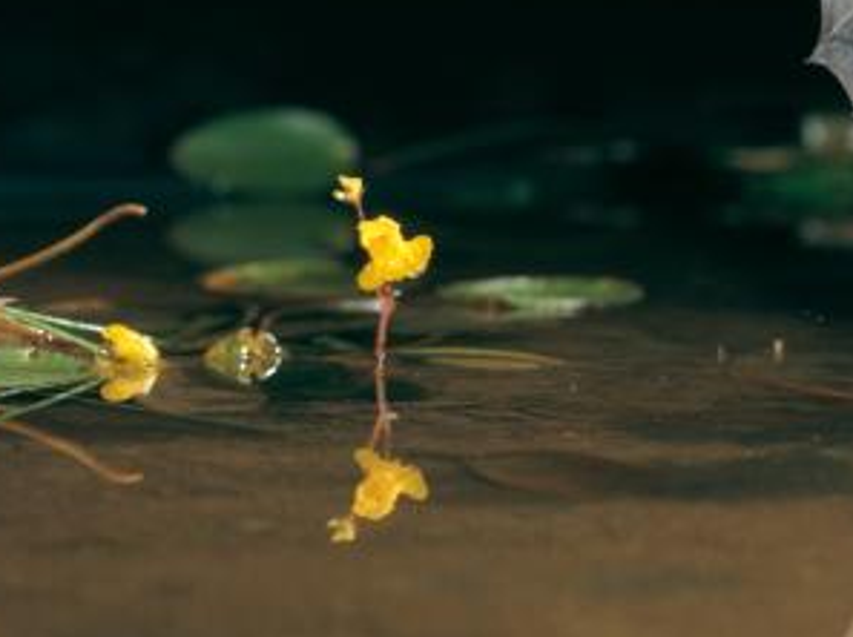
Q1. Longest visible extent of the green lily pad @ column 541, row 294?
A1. The length of the green lily pad @ column 541, row 294 is about 5.4 cm.

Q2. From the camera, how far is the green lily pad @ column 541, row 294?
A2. The image puts the green lily pad @ column 541, row 294 at a depth of 98.3 cm.

